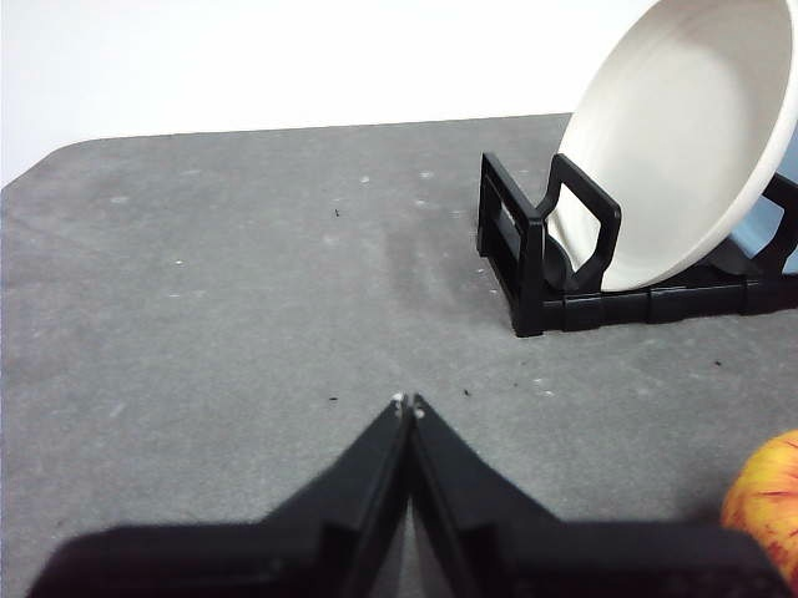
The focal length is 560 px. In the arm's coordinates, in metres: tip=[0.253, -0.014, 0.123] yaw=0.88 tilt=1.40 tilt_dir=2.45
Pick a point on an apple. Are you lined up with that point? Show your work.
Apple: pixel (761, 505)
Going straight down, the gripper lands: below the picture
Error right in the picture ≈ 0.113 m
Error up in the picture ≈ 0.023 m
Picture right, in the arm's axes = (cos(yaw), sin(yaw)) = (cos(0.88), sin(0.88)) = (0.637, 0.771)
Picture up, in the arm's axes = (-sin(yaw), cos(yaw)) = (-0.771, 0.637)
Move = error right * picture right + error up * picture up = 0.113 * (0.637, 0.771) + 0.023 * (-0.771, 0.637) = (0.054, 0.102) m
New position = tip + move = (0.253, -0.014) + (0.054, 0.102) = (0.307, 0.088) m
Distance to move = sqrt(0.054^2 + 0.102^2) = 0.115 m
Lined up (within 0.02 m)? 0.115 >= 0.02, so no
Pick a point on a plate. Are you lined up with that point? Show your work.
Plate: pixel (682, 123)
Going straight down, the gripper lands: below the picture
Error right in the picture ≈ 0.177 m
Error up in the picture ≈ 0.271 m
Picture right, in the arm's axes = (cos(yaw), sin(yaw)) = (cos(0.88), sin(0.88)) = (0.637, 0.771)
Picture up, in the arm's axes = (-sin(yaw), cos(yaw)) = (-0.771, 0.637)
Move = error right * picture right + error up * picture up = 0.177 * (0.637, 0.771) + 0.271 * (-0.771, 0.637) = (-0.096, 0.309) m
New position = tip + move = (0.253, -0.014) + (-0.096, 0.309) = (0.157, 0.295) m
Distance to move = sqrt((-0.096)^2 + 0.309^2) = 0.324 m
Lined up (within 0.02 m)? 0.324 >= 0.02, so no
